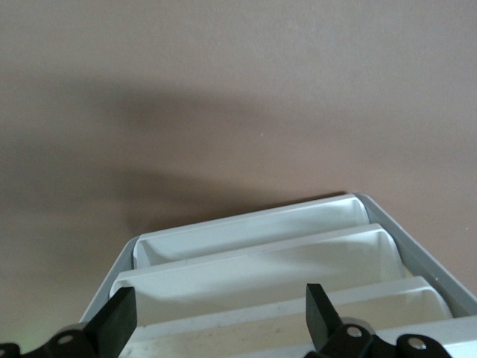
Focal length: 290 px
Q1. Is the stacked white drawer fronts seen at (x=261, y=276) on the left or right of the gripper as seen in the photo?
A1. I'm going with right.

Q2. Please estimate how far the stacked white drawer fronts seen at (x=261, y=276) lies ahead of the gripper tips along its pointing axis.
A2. Something like 10.2 centimeters.

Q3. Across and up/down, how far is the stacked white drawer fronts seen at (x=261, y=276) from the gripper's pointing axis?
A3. The gripper should go 3.0 centimeters to the right and 3.4 centimeters down.

